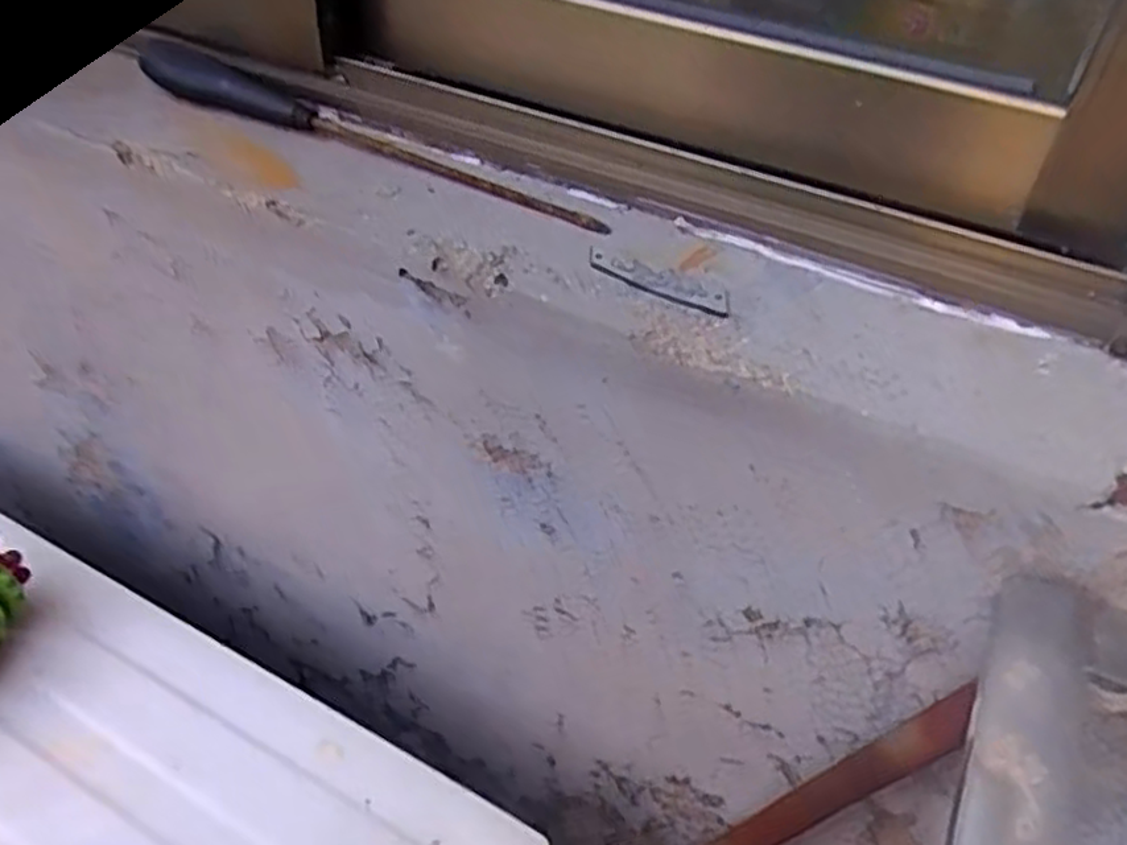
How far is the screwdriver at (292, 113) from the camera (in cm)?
57.2
